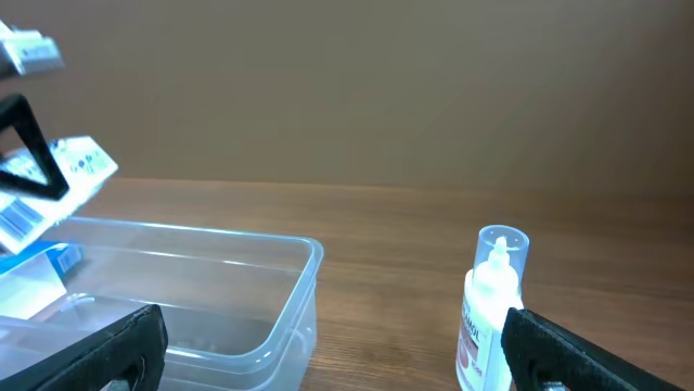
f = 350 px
(1) How far should you strafe to line up with the bottle, in centimeters? Reply in plain English.
Solution: Looks like 9.5 cm right.
(2) Would the gripper still be short of the bottle after advancing 20 cm in the direction it points?
Solution: no
